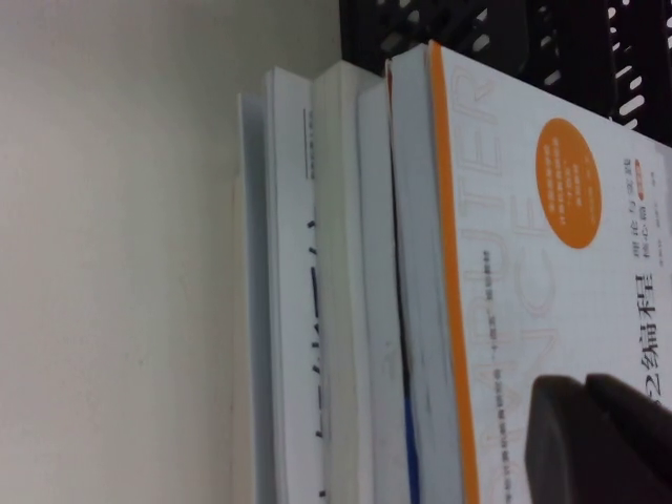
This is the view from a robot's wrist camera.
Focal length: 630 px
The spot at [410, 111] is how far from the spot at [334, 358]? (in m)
My estimate is 0.087 m.
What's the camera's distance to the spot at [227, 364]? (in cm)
The spot at [227, 364] sits about 27.5 cm away.
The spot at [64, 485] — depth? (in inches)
About 8.8 in.
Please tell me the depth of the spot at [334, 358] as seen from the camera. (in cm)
I'd estimate 22.0 cm.
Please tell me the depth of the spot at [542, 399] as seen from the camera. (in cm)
About 10.6 cm from the camera.
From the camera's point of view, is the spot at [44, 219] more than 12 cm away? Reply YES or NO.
YES
